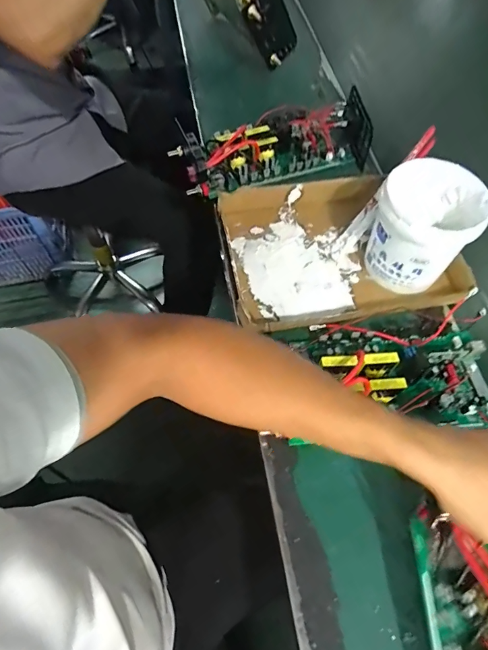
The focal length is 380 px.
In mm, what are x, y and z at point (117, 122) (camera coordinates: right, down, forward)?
(-307, -490, 1015)

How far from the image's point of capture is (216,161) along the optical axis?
603 millimetres

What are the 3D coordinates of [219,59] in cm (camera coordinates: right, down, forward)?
(-4.7, -53.4, 84.8)

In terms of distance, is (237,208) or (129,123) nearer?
(237,208)

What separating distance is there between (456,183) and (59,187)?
0.755 m

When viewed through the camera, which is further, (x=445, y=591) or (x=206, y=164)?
(x=206, y=164)

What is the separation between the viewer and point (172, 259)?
3.587 ft

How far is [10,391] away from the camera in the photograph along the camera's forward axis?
0.196m

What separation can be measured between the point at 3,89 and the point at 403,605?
99.6 centimetres

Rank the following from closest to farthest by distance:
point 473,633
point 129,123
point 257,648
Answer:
1. point 473,633
2. point 257,648
3. point 129,123

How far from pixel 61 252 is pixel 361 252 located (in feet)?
3.810

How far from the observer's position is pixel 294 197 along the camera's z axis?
1.981ft

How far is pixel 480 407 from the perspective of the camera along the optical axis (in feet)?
1.393

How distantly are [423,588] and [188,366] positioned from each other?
0.276 metres

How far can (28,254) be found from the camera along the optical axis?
1366 millimetres

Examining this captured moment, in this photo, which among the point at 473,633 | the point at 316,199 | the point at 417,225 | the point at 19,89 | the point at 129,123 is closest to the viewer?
the point at 473,633

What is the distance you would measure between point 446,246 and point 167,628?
56.1 centimetres

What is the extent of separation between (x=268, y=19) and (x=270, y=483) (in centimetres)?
79.7

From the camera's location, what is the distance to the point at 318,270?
541mm

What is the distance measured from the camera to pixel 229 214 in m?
0.593

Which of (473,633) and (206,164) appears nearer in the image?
(473,633)

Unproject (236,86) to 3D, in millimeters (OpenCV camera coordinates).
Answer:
(-11, -479, 839)

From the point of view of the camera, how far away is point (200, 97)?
2.784 feet
